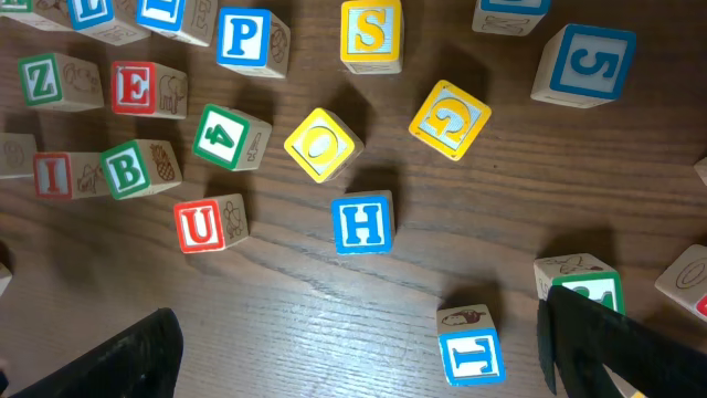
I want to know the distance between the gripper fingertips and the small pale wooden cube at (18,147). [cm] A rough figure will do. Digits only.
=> 29
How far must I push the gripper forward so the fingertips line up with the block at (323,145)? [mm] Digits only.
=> 113
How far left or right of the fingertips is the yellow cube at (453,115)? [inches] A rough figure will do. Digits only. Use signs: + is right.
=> +2
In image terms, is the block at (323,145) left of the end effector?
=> yes
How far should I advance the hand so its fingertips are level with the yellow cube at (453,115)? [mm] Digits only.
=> 105
